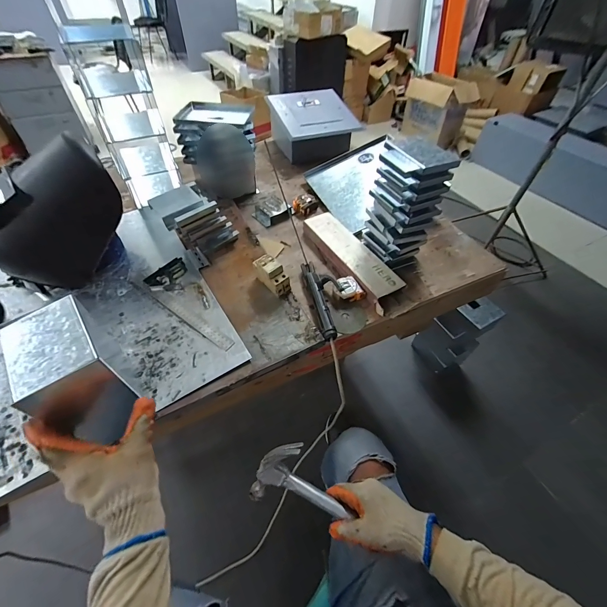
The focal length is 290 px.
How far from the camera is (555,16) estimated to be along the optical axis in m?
1.039

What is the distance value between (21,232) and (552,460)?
196.4 cm

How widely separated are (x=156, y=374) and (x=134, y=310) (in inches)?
6.52

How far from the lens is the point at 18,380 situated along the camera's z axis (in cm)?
31.9

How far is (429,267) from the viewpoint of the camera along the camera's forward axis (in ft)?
2.349

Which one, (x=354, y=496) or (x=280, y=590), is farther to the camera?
(x=280, y=590)

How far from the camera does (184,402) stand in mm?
480

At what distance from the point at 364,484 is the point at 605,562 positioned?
1.002 metres

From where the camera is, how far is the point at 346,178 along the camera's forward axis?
2.968 feet

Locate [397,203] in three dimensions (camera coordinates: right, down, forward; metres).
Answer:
(0.193, -0.205, 0.600)

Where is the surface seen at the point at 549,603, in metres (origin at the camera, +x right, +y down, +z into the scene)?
(0.285, 0.347, 0.339)

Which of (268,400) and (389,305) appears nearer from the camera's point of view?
(389,305)

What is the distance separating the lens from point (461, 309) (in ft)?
3.363

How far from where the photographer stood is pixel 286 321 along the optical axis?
23.26 inches

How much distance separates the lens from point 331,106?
105.0cm

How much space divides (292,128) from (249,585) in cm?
135.8

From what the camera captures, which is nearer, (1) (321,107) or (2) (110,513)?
(2) (110,513)

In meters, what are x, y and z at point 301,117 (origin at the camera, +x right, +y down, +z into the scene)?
(-0.006, -0.639, 1.007)

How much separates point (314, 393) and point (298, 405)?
0.258ft

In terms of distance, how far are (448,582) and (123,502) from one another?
1.429 feet

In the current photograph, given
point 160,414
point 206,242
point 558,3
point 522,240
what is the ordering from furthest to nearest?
point 522,240 > point 558,3 > point 206,242 > point 160,414

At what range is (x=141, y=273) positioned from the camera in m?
0.668

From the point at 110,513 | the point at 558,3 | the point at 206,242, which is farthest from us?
the point at 558,3
